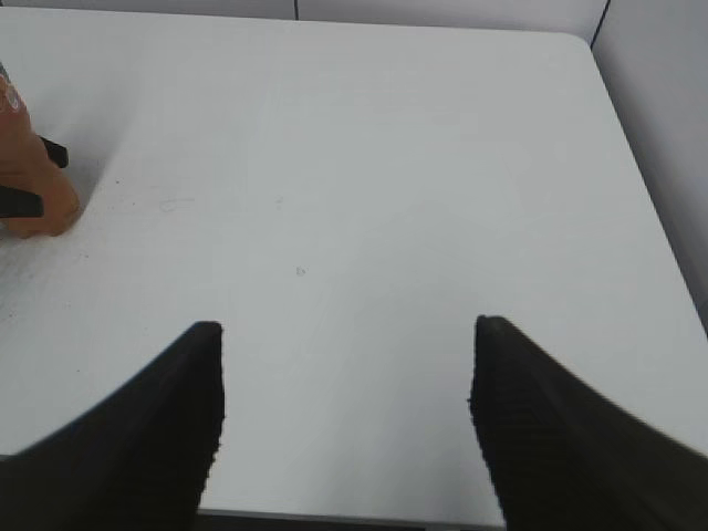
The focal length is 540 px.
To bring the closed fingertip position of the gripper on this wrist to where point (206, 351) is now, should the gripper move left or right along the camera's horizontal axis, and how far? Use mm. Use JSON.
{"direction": "left", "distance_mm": 28}

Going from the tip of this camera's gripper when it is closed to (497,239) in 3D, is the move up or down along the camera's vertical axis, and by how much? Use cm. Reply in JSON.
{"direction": "up", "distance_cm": 3.1}

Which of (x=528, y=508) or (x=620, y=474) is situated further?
(x=528, y=508)

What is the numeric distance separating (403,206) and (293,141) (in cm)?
13.8

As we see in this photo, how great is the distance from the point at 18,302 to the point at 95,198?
0.115m

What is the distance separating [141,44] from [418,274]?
455mm

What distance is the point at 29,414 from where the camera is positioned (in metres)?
0.373

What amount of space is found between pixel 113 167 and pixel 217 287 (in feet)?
0.598

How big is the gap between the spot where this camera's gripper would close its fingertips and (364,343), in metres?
0.289

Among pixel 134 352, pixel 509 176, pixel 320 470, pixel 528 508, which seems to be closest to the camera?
pixel 528 508

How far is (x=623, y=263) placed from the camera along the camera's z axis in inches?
17.72

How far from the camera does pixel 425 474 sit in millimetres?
349

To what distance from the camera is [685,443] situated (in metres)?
0.360

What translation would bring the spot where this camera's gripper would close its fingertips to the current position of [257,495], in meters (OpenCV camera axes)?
(-0.061, 0.130, 0.221)

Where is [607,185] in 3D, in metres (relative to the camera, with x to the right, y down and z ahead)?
(0.233, -0.056, 0.507)

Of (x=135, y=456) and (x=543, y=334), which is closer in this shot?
(x=135, y=456)

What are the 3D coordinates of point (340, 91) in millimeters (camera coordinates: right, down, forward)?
(-18, -170, 597)

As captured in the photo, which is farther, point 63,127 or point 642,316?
point 63,127

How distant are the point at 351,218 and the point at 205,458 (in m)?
0.382

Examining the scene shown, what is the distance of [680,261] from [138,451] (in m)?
0.519

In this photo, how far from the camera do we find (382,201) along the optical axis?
0.494 metres

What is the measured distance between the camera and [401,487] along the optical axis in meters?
0.345

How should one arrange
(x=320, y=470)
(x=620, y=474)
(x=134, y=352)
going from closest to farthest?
(x=620, y=474) → (x=320, y=470) → (x=134, y=352)

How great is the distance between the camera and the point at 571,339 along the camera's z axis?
1.337ft

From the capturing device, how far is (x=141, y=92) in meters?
0.594

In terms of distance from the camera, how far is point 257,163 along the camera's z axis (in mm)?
526

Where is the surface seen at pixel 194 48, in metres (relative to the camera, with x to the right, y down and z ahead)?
(-0.192, -0.234, 0.647)
